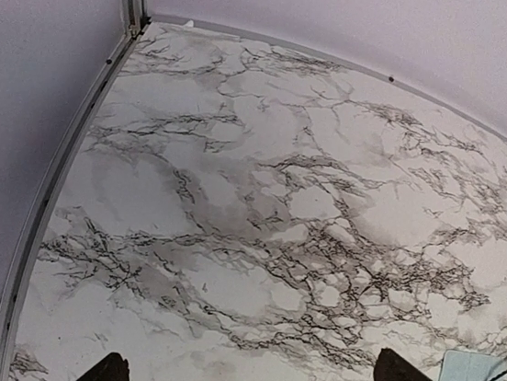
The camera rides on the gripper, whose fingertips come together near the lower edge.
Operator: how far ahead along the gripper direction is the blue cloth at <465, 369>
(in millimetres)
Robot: 114 millimetres.
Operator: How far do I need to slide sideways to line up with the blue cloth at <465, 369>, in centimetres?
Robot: 26.7 centimetres right.
